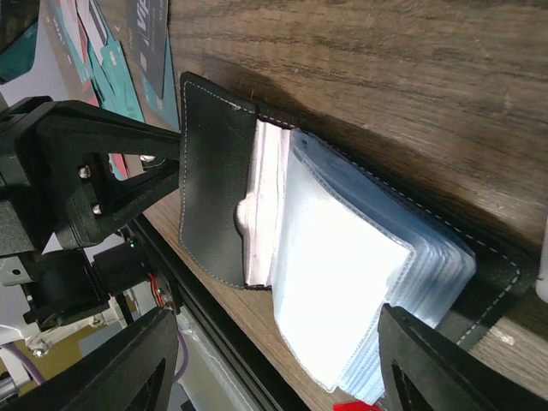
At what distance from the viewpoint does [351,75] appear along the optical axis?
0.327 ft

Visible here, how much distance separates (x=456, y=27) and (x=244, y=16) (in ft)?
0.271

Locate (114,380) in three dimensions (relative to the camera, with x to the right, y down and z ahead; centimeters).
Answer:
(-2.9, 3.2, 6.1)

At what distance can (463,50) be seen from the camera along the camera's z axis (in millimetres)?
74

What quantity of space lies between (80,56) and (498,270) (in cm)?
41.9

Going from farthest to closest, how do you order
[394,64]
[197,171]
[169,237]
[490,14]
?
[169,237] → [197,171] → [394,64] → [490,14]

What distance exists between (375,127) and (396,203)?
24 mm

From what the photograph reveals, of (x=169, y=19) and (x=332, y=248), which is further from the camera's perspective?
(x=169, y=19)

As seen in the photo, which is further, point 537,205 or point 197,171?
point 197,171

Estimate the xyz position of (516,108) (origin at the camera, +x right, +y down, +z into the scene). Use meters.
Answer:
(0.052, -0.021, 0.070)

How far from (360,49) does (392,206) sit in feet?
0.150

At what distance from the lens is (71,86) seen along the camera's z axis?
1.596 feet

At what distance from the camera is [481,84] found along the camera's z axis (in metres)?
0.073

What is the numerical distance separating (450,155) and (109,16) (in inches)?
10.60

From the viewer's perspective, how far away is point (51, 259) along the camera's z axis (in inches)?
15.46

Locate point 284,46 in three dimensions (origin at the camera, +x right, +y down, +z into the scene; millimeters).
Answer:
(4, -56, 117)

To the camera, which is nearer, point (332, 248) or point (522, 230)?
point (522, 230)

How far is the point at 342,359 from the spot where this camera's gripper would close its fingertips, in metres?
0.044

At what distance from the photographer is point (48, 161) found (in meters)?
0.152

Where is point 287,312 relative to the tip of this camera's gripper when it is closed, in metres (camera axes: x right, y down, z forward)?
(0.005, 0.011, 0.046)

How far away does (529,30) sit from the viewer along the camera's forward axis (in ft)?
0.209

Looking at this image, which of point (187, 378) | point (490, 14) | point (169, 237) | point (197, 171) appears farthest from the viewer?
point (187, 378)

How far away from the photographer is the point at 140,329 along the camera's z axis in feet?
0.248

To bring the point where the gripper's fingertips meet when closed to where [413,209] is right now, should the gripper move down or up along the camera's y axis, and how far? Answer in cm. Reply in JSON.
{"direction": "up", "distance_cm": 3.3}

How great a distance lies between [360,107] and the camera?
4.00 inches

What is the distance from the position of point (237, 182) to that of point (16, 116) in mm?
110

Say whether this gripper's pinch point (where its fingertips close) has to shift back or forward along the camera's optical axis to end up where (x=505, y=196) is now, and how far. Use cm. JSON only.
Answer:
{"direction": "back", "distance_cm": 1.7}
